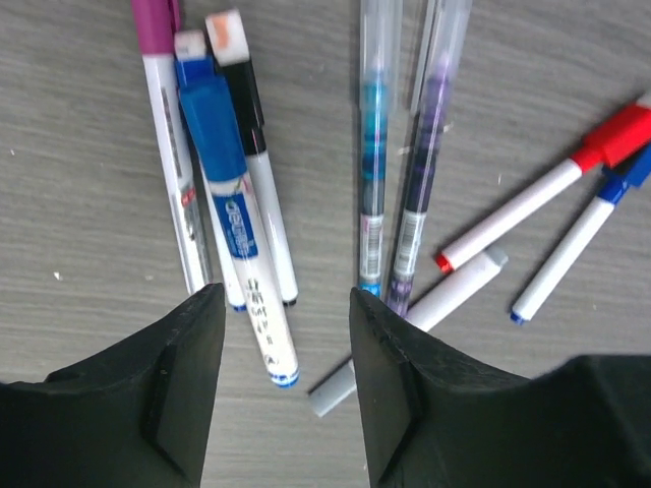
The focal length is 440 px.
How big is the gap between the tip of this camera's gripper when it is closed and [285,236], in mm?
38

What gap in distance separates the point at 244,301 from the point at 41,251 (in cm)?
8.3

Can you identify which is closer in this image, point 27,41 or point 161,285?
point 27,41

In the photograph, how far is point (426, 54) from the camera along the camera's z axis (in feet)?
0.53

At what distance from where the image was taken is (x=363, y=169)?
17.4 cm

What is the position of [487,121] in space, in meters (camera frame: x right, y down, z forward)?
(0.066, -0.050, 0.184)

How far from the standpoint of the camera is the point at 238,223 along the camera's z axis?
15.4 cm

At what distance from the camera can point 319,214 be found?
0.19 metres

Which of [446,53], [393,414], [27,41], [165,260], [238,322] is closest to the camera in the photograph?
[393,414]

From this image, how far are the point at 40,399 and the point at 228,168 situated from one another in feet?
0.35

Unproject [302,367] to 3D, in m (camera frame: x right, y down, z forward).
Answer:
(-0.012, 0.063, 0.223)

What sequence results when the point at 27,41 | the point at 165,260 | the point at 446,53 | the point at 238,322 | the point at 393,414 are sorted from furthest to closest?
the point at 238,322
the point at 165,260
the point at 446,53
the point at 27,41
the point at 393,414

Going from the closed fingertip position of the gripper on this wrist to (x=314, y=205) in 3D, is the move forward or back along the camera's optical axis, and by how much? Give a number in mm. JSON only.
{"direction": "forward", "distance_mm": 35}

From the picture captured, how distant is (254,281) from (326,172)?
0.05m

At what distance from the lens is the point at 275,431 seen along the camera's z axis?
0.791ft

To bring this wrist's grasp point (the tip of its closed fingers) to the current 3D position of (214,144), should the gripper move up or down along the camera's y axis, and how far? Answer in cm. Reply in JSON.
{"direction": "up", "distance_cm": 5.0}

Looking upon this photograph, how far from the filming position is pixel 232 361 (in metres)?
0.21

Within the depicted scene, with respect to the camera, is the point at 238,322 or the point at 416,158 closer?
the point at 416,158

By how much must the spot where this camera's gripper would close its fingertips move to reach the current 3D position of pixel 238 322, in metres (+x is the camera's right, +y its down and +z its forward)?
(-0.027, 0.018, 0.053)

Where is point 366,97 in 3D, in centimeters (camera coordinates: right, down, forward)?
(1.5, -5.3, 16.1)

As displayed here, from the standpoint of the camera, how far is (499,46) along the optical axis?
0.561 ft

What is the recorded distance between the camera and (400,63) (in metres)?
0.16

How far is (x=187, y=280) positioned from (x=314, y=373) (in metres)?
0.09

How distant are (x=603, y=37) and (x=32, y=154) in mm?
221

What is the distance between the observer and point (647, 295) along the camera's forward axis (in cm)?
25.6

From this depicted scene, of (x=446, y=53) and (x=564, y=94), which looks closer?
(x=446, y=53)

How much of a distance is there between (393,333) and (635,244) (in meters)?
0.20
